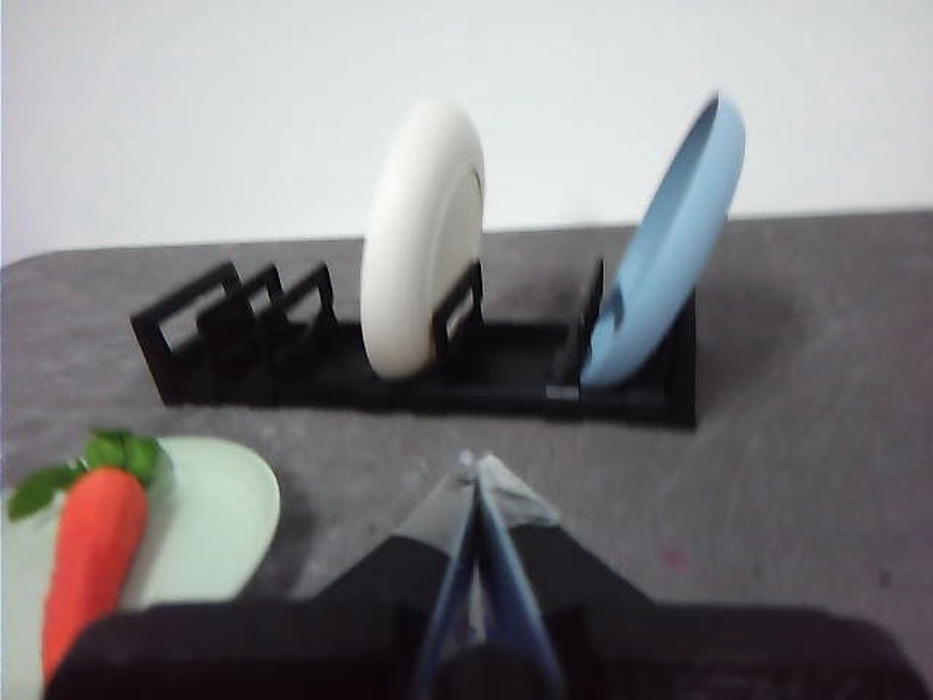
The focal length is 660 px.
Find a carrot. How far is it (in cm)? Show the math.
Position in the image: (102, 524)
Edge pixels: (54, 566), (121, 585)
Span in pixels = √((121 − 54)² + (585 − 566)²) = 70 px
Physical span ≈ 3.3 cm
Depth = focal length × physical span / span in pixels = 660 × 3.3 / 70 = 31.1 cm
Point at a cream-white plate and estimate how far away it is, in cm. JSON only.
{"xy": [212, 524], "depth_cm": 38.3}
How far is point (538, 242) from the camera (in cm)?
75.0
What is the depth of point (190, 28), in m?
0.787
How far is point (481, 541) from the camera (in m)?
0.114
